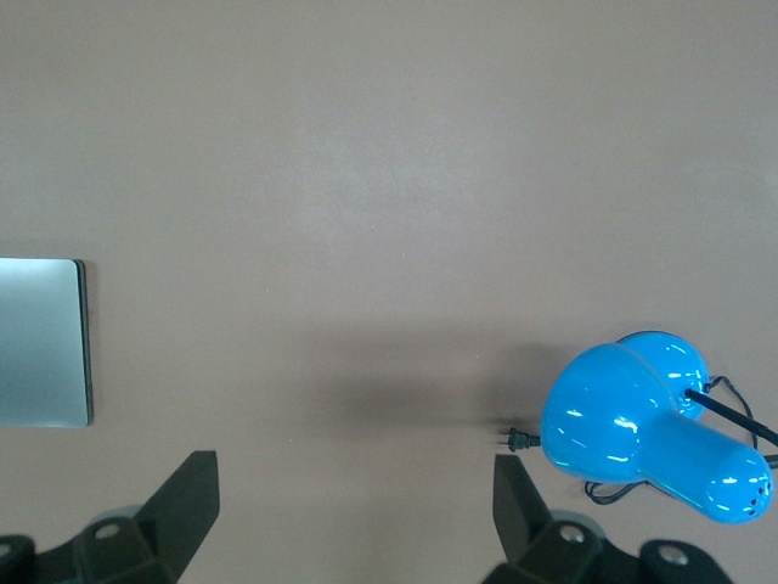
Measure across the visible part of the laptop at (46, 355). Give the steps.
Real size ≈ 21.1 cm
Edge pixels: (46, 259), (46, 426)
Apparent size = 426 − 259 = 167 px
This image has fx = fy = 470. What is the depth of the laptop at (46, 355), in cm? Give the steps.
Depth = focal length × real size ÷ apparent size = 470 × 21.1 ÷ 167 = 59.4 cm
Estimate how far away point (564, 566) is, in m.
0.094
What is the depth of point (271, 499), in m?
0.605
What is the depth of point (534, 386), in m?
0.582
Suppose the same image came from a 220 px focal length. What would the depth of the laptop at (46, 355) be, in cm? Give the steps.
Depth = focal length × real size ÷ apparent size = 220 × 21.1 ÷ 167 = 27.8 cm
